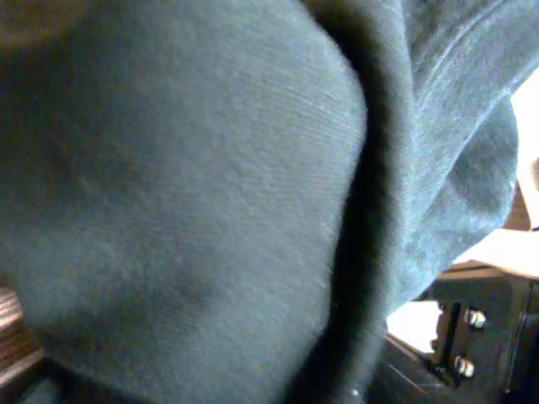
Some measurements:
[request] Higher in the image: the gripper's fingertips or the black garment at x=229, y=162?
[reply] The black garment at x=229, y=162 is higher in the image.
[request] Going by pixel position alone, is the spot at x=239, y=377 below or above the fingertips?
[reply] The spot at x=239, y=377 appears below the fingertips in the 2D image.
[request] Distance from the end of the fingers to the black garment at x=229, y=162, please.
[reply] I'd put it at 2.1 in.
